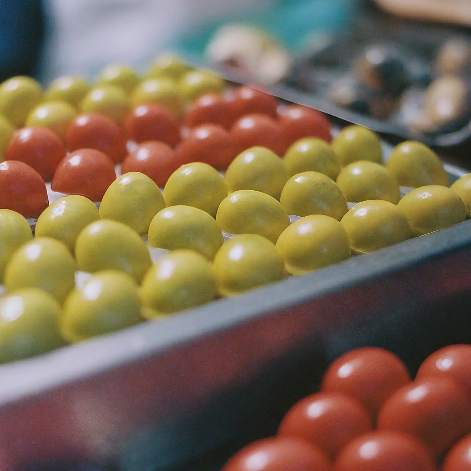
the yellow sphere at x=101, y=306 maximum length:
1.6 inches
width across the red sphere at x=326, y=420:
1.5 inches
sensor-to-red sphere at x=326, y=420 distance:
14.3 inches
